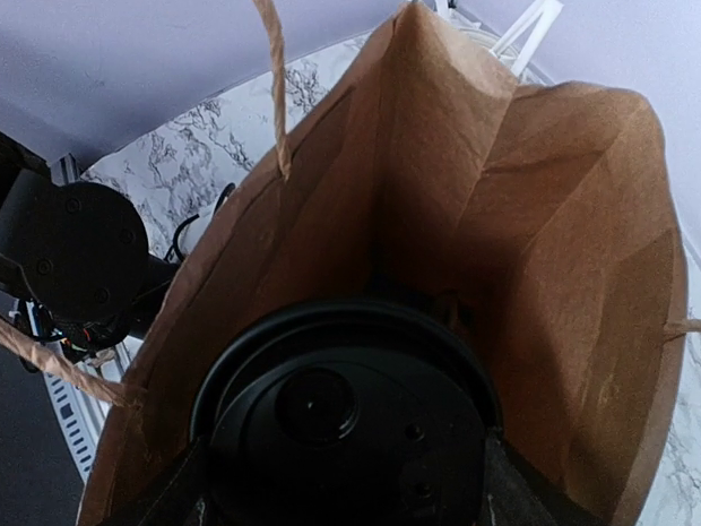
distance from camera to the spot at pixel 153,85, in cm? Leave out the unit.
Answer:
47.9
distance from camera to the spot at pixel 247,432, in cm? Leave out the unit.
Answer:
8.7
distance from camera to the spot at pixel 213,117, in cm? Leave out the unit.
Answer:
49.4
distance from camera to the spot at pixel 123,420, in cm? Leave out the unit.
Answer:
8.7
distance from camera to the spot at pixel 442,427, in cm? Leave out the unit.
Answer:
8.8
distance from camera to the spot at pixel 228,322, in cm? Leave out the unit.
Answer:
12.3
